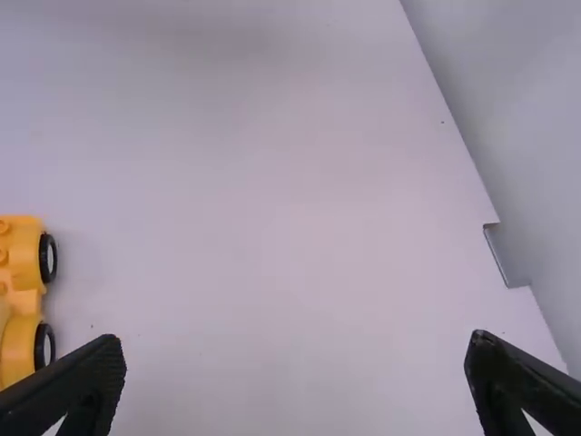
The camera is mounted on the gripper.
[request] Could you work out how far sideways the hand needs to shift to line up with the car (mm)?
[reply] left 133
[request] how much further does the gripper need to advance to be level with the car
[mm] Just the number.
[reply] 81
